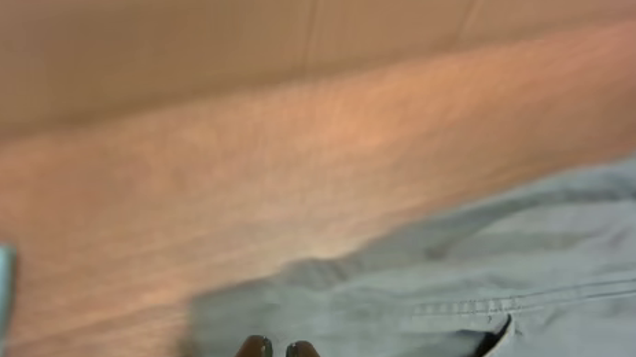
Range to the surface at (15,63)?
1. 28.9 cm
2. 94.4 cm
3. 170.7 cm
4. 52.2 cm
1.
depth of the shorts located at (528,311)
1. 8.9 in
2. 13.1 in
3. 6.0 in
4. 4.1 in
2.
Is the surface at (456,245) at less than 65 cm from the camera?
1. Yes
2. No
1.
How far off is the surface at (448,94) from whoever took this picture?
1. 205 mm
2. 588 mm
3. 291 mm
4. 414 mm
4.
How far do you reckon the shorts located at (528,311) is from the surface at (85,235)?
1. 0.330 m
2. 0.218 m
1.
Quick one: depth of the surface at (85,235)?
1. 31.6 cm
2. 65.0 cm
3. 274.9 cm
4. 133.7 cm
1.
